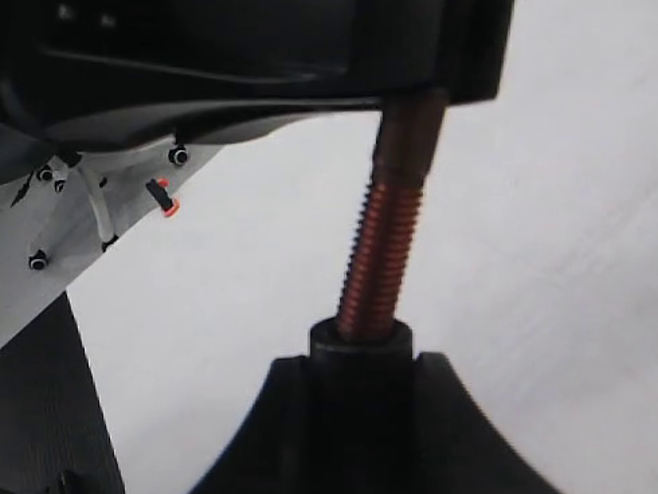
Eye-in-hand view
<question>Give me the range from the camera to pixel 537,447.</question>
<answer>35 cm</answer>
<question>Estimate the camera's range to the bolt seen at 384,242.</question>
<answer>10 cm</answer>
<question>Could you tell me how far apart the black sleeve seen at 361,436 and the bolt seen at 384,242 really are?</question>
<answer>3 cm</answer>
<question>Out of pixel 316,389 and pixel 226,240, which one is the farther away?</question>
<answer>Pixel 226,240</answer>
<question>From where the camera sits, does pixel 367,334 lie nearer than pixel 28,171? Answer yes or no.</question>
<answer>Yes</answer>
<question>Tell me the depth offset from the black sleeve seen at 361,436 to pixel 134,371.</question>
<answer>46 cm</answer>
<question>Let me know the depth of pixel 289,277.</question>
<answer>53 cm</answer>
